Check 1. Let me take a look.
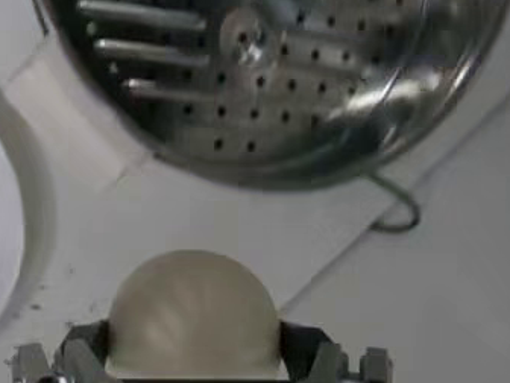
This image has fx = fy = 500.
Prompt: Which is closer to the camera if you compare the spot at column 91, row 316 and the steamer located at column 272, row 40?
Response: the steamer located at column 272, row 40

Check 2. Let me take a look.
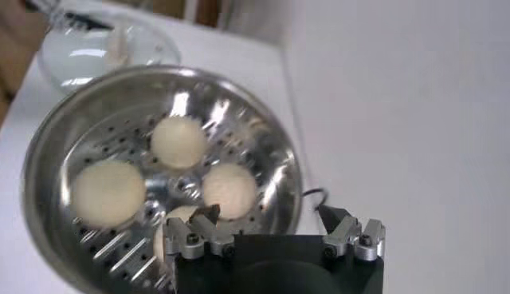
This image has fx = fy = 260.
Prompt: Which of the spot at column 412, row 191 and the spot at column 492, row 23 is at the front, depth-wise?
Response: the spot at column 492, row 23

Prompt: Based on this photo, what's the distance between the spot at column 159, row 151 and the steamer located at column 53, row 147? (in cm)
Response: 11.3 cm

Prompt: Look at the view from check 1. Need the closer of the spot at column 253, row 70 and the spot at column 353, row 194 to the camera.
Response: the spot at column 253, row 70

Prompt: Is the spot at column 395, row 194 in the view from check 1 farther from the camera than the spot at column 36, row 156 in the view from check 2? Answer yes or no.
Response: yes

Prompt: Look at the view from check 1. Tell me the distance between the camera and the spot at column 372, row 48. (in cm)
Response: 38.4 cm

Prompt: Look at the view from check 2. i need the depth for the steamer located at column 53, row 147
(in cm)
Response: 28.3 cm

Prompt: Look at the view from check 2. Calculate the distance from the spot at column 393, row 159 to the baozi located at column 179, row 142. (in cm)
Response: 32.3 cm

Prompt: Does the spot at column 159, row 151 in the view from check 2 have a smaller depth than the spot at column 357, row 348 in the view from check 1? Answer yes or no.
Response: yes

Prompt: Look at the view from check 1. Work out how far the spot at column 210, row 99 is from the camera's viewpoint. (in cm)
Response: 35.0 cm

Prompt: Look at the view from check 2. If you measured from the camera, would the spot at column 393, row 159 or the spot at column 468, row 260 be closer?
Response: the spot at column 468, row 260

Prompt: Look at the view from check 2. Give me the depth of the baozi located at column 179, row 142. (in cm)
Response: 34.1 cm

